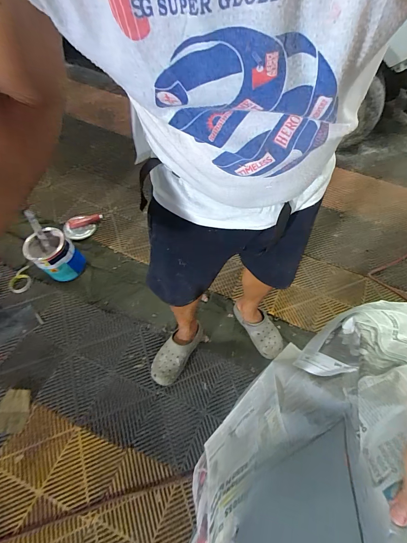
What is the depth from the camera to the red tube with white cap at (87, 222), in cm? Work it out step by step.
Opposite edges: (67, 224), (103, 216)
True span parallel to the image plane ≈ 19.3 cm
Apparent span = √((103 - 67)² + (224 - 216)²) = 37 px
Focal length ≈ 280 px
Distance = focal length × true span / apparent span = 280 × 19.3 / 37 = 146.1 cm
